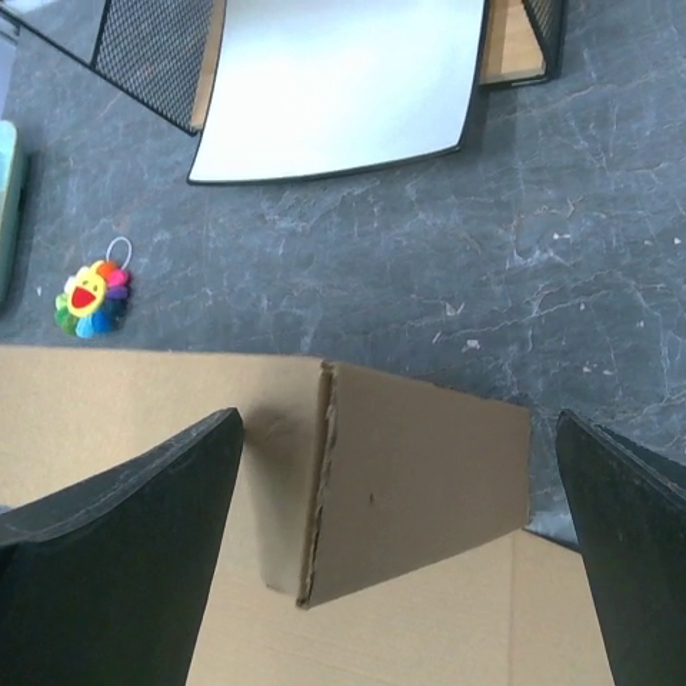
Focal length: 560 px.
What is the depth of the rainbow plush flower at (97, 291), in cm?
47.0
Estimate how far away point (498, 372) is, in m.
0.308
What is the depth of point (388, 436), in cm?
17.0
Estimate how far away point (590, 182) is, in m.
0.301
